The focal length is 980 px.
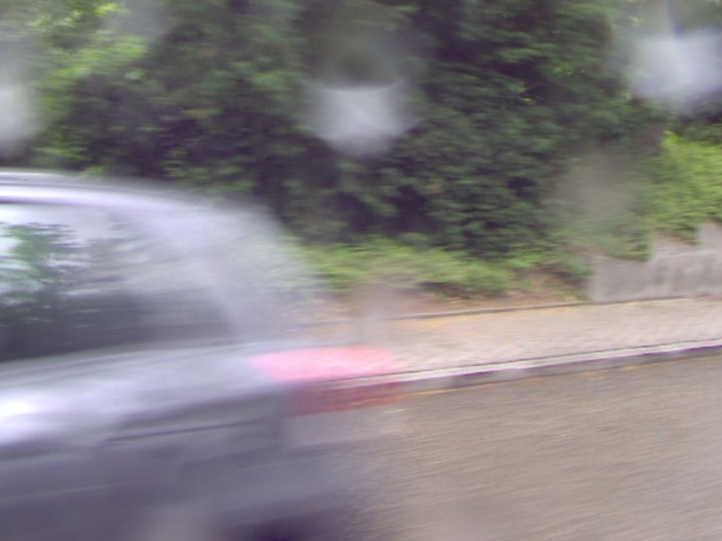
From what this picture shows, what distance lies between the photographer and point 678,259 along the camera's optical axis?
13.5m

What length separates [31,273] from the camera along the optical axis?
256 cm

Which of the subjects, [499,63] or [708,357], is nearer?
[708,357]

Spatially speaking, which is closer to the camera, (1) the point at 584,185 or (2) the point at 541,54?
(2) the point at 541,54

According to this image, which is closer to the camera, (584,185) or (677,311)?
(677,311)

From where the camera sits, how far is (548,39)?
11554mm

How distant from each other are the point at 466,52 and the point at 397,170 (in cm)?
154

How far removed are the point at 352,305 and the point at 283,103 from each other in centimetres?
726

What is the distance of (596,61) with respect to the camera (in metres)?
12.5

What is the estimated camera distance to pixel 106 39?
12.3 m

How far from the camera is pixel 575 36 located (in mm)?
13219

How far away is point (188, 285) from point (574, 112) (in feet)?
32.0

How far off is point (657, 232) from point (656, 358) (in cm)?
438

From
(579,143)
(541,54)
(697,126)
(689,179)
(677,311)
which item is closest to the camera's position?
(677,311)

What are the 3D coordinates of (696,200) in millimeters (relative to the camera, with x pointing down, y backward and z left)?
(-922, -13788, -4343)

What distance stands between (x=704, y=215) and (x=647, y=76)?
76.0 inches

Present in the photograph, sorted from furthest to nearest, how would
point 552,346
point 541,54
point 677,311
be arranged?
1. point 541,54
2. point 677,311
3. point 552,346

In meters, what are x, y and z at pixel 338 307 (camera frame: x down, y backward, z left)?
(0.11, -3.01, 0.07)

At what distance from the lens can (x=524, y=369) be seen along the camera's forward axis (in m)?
8.25

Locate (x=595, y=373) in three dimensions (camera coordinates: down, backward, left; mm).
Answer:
(751, -8210, -1791)

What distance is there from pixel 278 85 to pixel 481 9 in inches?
126

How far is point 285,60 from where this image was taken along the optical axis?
380 inches

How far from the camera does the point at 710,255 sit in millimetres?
13934
